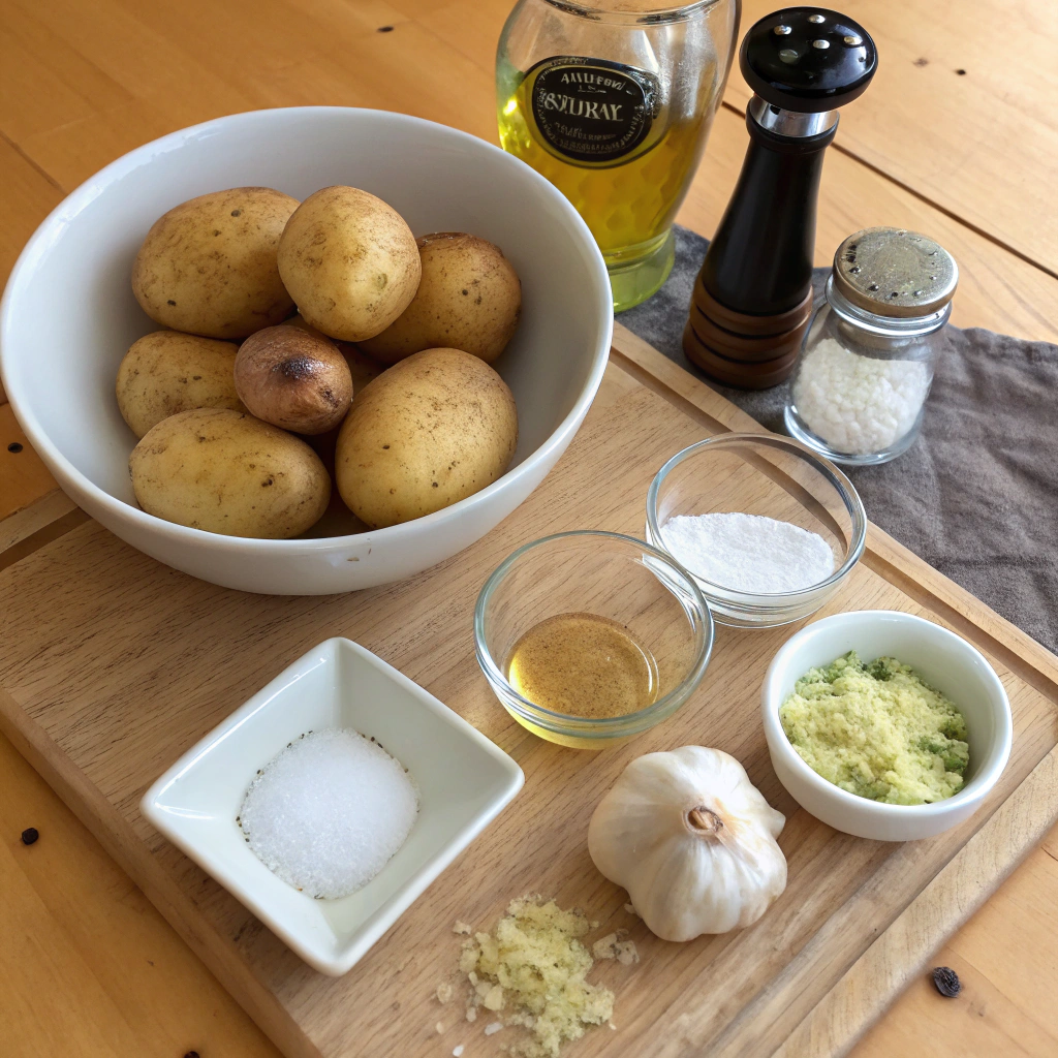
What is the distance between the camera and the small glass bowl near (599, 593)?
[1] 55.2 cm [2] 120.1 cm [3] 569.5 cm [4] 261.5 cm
1
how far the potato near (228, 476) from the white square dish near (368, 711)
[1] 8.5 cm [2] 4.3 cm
1
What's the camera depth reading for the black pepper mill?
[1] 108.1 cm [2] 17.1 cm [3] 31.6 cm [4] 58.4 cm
4
